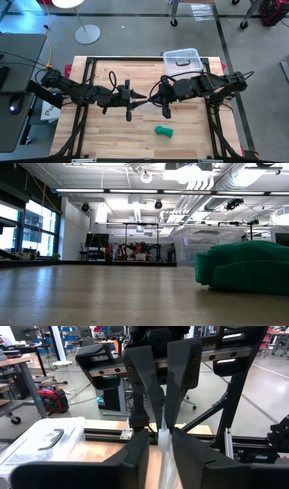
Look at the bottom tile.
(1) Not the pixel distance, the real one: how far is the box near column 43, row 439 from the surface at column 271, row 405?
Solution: about 3.414 m
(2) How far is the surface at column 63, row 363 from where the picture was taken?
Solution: about 2.994 m
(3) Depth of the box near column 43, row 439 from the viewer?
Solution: about 0.468 m
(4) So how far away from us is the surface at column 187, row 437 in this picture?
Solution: about 0.084 m
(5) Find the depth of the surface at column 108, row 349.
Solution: about 0.153 m
